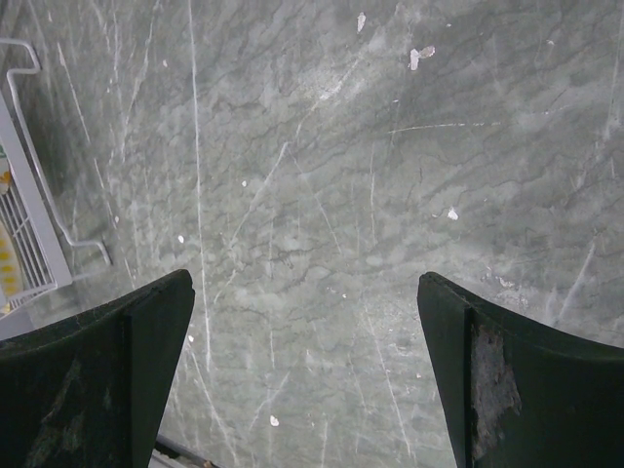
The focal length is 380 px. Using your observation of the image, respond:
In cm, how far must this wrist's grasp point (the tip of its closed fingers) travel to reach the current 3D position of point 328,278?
7.2

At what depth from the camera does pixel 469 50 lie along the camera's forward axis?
0.146 m

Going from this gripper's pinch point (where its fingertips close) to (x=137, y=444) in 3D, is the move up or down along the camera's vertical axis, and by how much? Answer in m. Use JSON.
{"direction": "down", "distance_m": 0.040}

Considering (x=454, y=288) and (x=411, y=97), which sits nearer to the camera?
(x=454, y=288)

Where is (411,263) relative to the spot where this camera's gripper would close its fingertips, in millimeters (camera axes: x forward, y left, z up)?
(35, -48, 1)

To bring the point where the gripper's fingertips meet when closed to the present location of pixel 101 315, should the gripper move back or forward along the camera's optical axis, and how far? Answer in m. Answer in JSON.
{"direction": "back", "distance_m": 0.056}

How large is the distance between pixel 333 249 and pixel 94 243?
1.073 ft

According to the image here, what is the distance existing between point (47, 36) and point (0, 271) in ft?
0.945

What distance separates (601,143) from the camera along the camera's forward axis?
12.8 centimetres

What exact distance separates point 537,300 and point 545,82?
0.272 ft

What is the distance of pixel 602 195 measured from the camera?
0.131 meters

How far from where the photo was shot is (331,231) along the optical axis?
0.210 metres

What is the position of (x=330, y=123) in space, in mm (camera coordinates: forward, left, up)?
(194, -5, 54)

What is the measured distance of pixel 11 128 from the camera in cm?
36.6

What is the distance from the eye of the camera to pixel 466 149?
155 mm

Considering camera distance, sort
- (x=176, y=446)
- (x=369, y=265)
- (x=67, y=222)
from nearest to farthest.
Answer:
1. (x=369, y=265)
2. (x=176, y=446)
3. (x=67, y=222)

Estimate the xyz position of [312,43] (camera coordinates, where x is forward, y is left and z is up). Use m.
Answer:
(0.188, 0.003, 0.093)

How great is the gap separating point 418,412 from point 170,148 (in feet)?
0.804

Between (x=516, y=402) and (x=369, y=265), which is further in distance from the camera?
(x=369, y=265)

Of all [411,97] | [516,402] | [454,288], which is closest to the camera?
[516,402]

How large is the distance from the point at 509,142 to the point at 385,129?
0.054m

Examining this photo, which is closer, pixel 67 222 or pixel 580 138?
pixel 580 138

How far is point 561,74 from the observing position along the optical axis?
0.426 feet

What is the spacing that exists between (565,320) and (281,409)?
20.6 cm

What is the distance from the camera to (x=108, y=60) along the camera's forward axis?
0.313 metres

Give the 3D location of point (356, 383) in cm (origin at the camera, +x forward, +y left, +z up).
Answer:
(22.7, -2.2, -9.0)

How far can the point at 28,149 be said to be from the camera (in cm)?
39.5
